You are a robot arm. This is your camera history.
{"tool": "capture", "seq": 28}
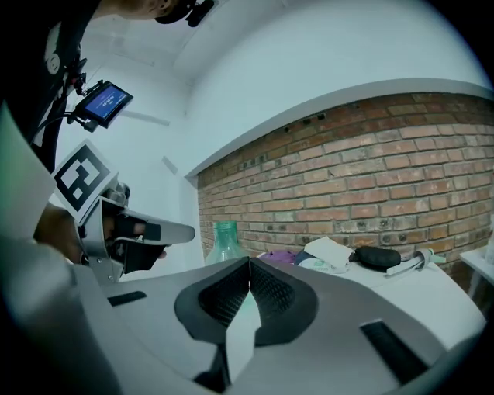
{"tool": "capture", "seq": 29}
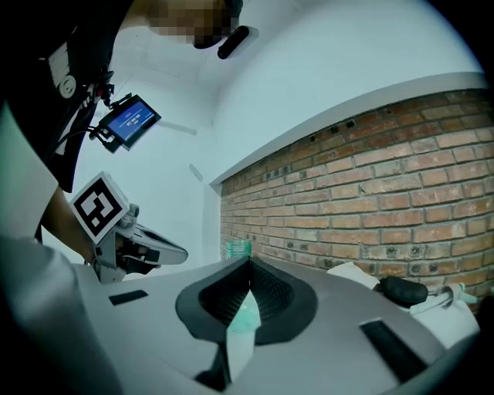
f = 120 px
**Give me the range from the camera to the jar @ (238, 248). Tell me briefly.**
Estimated at 0.256m.

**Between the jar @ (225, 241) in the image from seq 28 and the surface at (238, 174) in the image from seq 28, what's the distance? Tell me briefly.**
Best guess: 0.601m.

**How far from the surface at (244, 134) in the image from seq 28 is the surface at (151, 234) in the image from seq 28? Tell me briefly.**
Looks like 0.633m.

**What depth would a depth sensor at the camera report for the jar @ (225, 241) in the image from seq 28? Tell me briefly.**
0.276m or so.

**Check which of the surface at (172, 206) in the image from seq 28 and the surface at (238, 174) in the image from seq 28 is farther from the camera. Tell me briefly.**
It would be the surface at (172, 206) in the image from seq 28.

